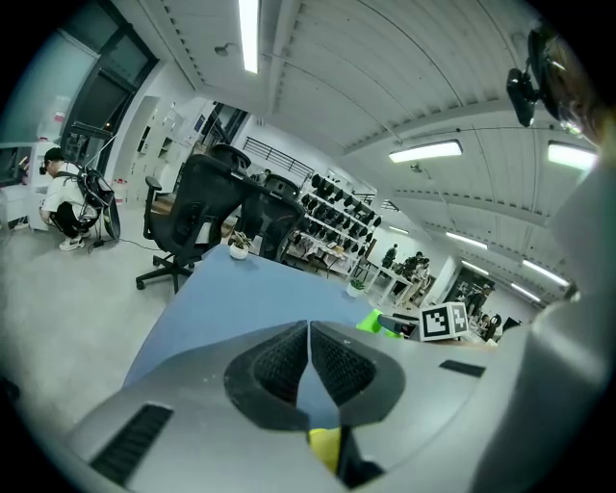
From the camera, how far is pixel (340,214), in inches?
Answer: Estimated at 116.6 in.
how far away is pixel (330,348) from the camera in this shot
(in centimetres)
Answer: Around 8.0 cm.
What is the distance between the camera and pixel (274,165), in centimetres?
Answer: 630.3 cm from the camera.
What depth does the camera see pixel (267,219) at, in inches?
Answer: 45.0 in, roughly.
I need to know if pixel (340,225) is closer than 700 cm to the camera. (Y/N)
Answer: Y
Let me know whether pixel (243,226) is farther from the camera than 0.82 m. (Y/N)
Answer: Y
